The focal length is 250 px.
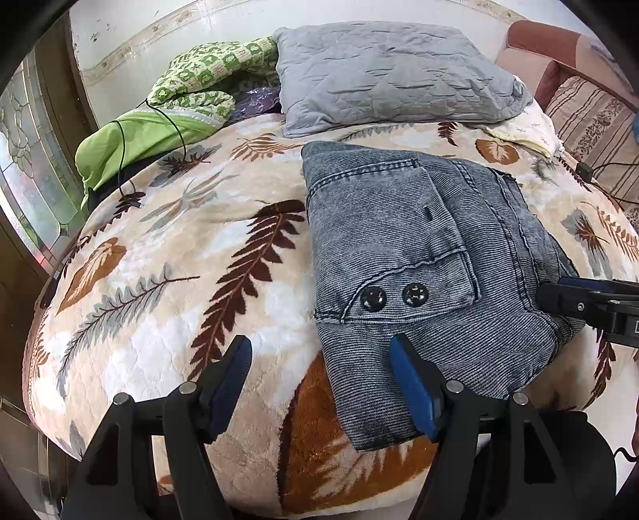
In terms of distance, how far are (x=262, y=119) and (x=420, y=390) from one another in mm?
647

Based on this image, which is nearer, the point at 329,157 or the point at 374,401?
the point at 374,401

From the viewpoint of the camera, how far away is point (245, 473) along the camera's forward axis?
114 mm

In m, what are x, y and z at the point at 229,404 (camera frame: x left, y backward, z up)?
(0.034, -0.080, -0.049)

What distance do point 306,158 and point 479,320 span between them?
193mm

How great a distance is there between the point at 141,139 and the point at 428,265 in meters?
0.60

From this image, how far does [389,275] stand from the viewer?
13.6 centimetres

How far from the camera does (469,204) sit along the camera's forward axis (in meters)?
0.14

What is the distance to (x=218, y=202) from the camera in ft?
0.95

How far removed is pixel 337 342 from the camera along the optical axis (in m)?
0.13

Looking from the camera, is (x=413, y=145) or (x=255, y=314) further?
(x=413, y=145)

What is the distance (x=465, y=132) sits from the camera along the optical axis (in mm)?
415

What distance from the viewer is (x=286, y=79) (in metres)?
0.43

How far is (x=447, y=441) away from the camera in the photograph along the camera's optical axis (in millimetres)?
48

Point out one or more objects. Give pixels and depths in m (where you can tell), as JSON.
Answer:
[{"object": "grey-blue denim pants", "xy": [419, 256], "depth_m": 0.134}, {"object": "striped sofa", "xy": [590, 116]}, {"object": "grey pillow", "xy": [383, 76], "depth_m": 0.379}, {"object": "leaf-patterned blanket", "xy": [168, 256], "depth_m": 0.234}, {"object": "black cable", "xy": [177, 129]}, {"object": "green patterned quilt", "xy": [191, 88], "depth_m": 0.415}]

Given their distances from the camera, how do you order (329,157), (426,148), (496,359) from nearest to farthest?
(496,359)
(329,157)
(426,148)

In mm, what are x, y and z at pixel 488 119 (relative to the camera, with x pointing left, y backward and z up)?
(-420, -403, 386)

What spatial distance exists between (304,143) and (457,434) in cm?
47.9
